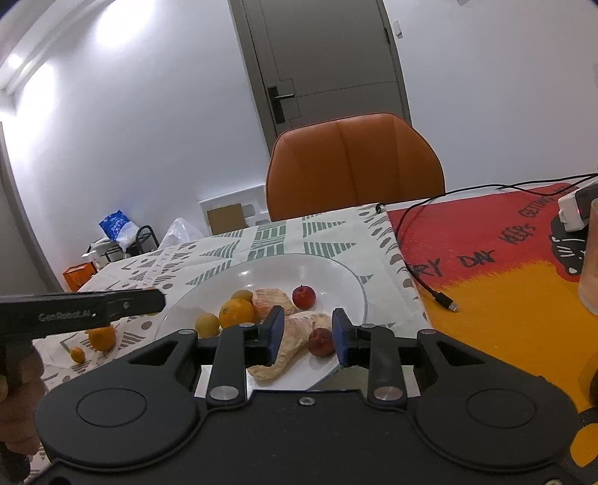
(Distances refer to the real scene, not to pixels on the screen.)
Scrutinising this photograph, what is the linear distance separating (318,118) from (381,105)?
386 mm

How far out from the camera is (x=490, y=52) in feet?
1.857

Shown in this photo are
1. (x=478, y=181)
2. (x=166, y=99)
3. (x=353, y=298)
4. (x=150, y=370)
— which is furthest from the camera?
(x=166, y=99)

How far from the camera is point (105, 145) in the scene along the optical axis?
155.2cm

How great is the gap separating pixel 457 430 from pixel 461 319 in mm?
220

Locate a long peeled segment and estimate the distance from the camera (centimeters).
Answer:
[299, 336], 23.3 centimeters

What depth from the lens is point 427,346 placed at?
7.7cm

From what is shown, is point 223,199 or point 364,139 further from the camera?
point 223,199

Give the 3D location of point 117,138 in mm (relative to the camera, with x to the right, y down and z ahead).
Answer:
(-1349, -769, 1538)

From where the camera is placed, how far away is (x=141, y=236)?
1.762 metres

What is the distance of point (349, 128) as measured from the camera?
0.735 meters

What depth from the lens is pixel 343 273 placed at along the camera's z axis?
0.883ft

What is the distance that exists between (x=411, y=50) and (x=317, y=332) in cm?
152.3

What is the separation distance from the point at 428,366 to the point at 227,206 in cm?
176.2

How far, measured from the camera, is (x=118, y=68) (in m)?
1.298

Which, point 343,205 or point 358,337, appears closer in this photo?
point 358,337

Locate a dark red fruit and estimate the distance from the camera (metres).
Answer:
(320,341), 0.214 metres

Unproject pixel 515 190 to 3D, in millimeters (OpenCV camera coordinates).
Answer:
(416, -111, 433)

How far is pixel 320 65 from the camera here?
137.0cm
